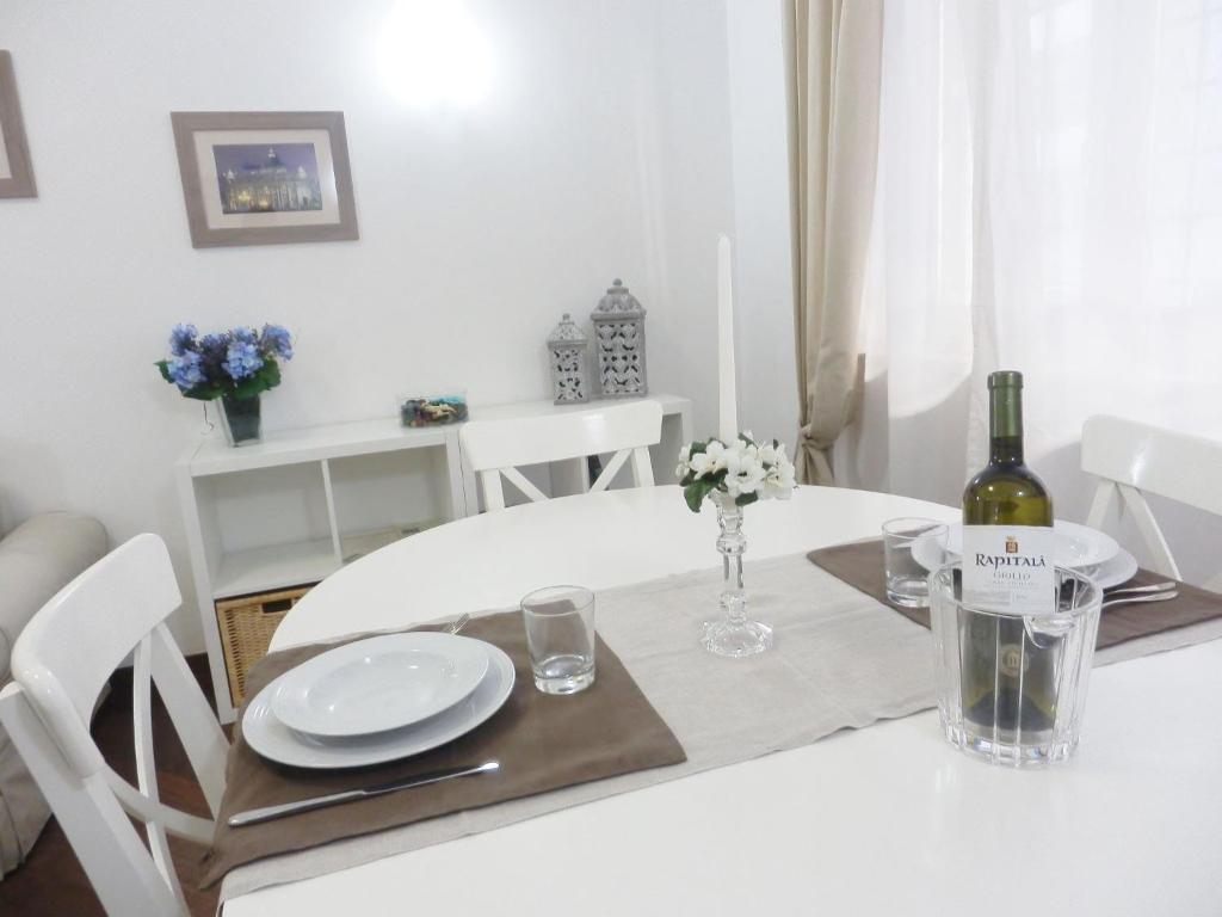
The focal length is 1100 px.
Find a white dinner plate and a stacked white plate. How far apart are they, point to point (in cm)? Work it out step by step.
White dinner plate: at (376, 744), depth: about 100.6 cm
Stacked white plate: at (378, 700), depth: about 108.9 cm
Offset in the image plane: about 2.7 cm
Depth offset = 108.9 - 100.6 = 8.3 cm
Straight-line distance = sqrt(offset in the image plane^2 + depth offset^2) = sqrt(2.7^2 + 8.3^2) = 8.7 cm
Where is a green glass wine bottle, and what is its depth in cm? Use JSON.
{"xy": [1007, 576], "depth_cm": 90.1}
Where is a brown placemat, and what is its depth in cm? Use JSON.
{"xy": [506, 736], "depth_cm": 101.8}
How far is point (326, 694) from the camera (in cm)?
109.8
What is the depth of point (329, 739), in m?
1.007
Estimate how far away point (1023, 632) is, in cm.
89.6
